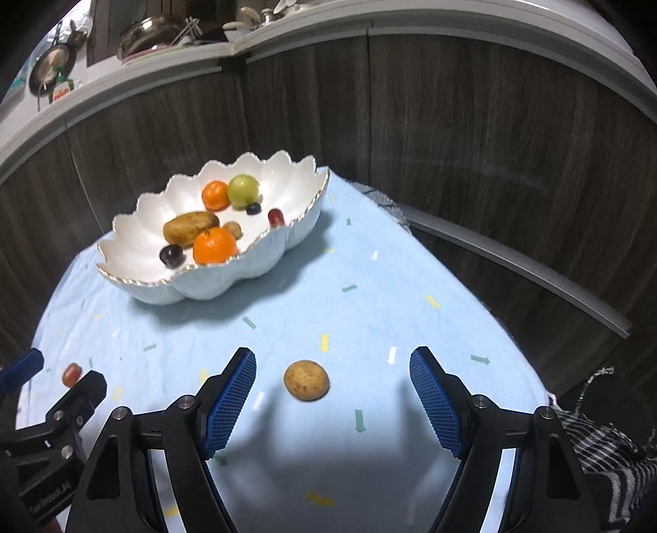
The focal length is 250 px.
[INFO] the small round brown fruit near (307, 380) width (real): 2.8 centimetres
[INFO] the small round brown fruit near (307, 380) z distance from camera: 14.2 centimetres
